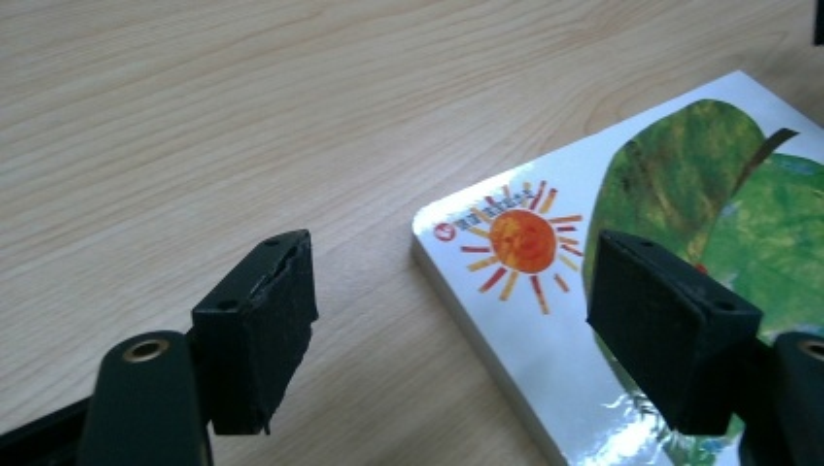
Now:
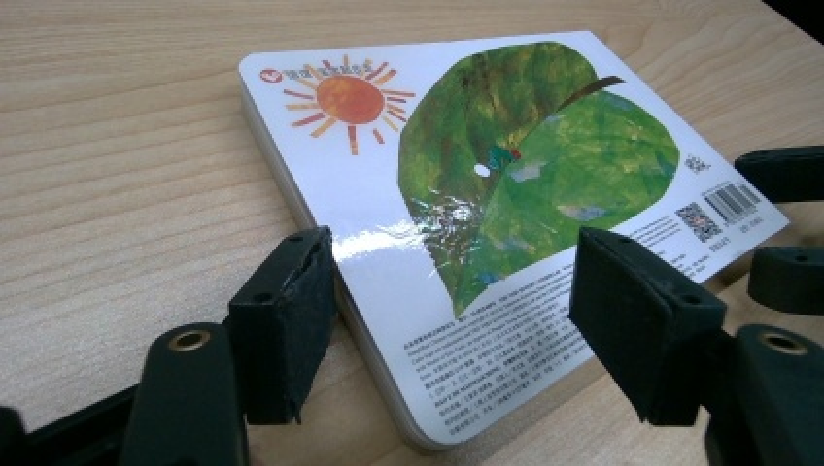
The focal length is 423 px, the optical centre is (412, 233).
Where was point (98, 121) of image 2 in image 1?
[154, 92]
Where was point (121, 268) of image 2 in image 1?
[191, 184]
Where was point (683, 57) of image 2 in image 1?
out of view
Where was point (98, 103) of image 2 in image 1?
[152, 80]
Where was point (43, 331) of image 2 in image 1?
[150, 226]
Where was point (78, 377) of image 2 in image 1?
[178, 250]
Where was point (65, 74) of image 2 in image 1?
[125, 64]
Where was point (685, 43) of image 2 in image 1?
out of view
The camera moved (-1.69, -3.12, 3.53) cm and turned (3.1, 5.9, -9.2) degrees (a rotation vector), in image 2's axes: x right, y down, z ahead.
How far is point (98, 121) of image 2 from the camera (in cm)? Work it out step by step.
Same point in image 1: (154, 92)
Lens distortion: small
With the camera's turn undone = (154, 92) rotated by (-3.1, -5.9, 9.2) degrees = (122, 64)
Shift in y = 64 - 121 = -57 px
Pixels from centre = 64 - 233 = -169 px
Depth = (focal length * move down - pixels from centre * move ahead) / shift = (423 * (-3.12) - (-169) * 3.53) / (-57) = (-1319.76 - (-596.57)) / (-57) = -723.19 / (-57) = 12.7 cm
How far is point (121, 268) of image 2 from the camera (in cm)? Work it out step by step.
Same point in image 1: (191, 184)
Lens distortion: small
With the camera's turn undone = (191, 184) rotated by (-3.1, -5.9, 9.2) degrees = (144, 165)
Shift in y = 165 - 268 = -103 px
Pixels from centre = 165 - 233 = -68 px
Depth = (focal length * move down - pixels from centre * move ahead) / shift = (423 * (-3.12) - (-68) * 3.53) / (-103) = (-1319.76 - (-240.04)) / (-103) = -1079.72 / (-103) = 10.5 cm
